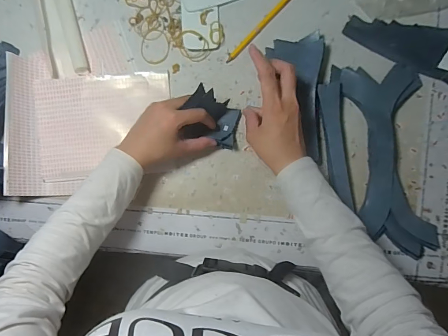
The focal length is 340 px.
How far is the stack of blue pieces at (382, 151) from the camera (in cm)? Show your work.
Edges: (394, 65), (415, 259)
Real size ≈ 26.5 cm
Apparent size = √((415 − 394)² + (259 − 65)²) = 195 px
Depth = focal length × real size / apparent size = 340 × 26.5 / 195 = 46.2 cm
